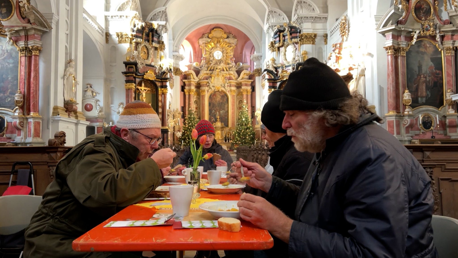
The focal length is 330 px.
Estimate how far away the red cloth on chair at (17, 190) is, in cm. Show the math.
Edge pixels: (4, 191), (31, 189)
Real size ~ 27.7 cm
Size in the image = sqrt((31 - 4)**2 + (191 - 189)**2) = 27 px
Depth = focal length * real size / size in the image = 330 * 27.7 / 27 = 338.6 cm
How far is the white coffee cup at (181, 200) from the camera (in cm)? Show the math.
Edge pixels: (180, 184), (180, 217)
Real size ~ 14.1 cm
Size in the image = 217 - 184 = 33 px
Depth = focal length * real size / size in the image = 330 * 14.1 / 33 = 141.0 cm
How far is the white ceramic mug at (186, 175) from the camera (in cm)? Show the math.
Edge pixels: (190, 167), (186, 183)
Real size ~ 12.3 cm
Size in the image = sqrt((190 - 186)**2 + (183 - 167)**2) = 16 px
Depth = focal length * real size / size in the image = 330 * 12.3 / 16 = 253.7 cm
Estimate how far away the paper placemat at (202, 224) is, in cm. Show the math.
Edge pixels: (181, 224), (217, 223)
Real size ~ 14.5 cm
Size in the image = sqrt((217 - 181)**2 + (224 - 223)**2) = 36 px
Depth = focal length * real size / size in the image = 330 * 14.5 / 36 = 132.9 cm
